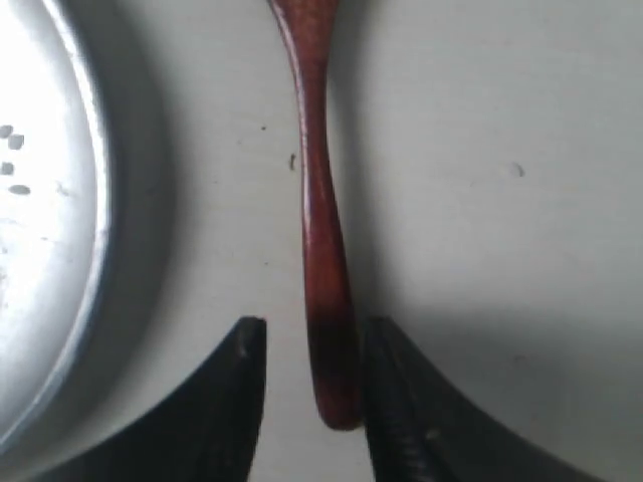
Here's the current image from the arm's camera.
Input: The spoon is how far from the camera?
Output: It's 13.1 cm away.
Input: How far to go forward till I'm level with the plate at <54, 156>?
Output: Still 4.0 cm.
Input: In order to align with the plate at <54, 156>, should the arm translate left or right?
Output: Pretty sure it's left.
